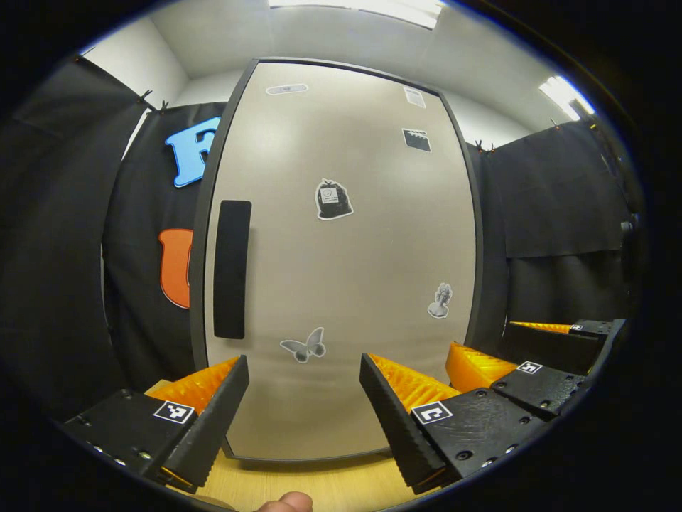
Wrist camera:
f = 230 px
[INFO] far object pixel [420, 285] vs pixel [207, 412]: Pixel [420, 285].
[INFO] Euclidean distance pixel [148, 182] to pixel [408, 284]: 88 centimetres.
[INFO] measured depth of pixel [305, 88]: 25 centimetres.
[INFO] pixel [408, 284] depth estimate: 27 centimetres.
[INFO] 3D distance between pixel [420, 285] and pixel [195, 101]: 118 centimetres.
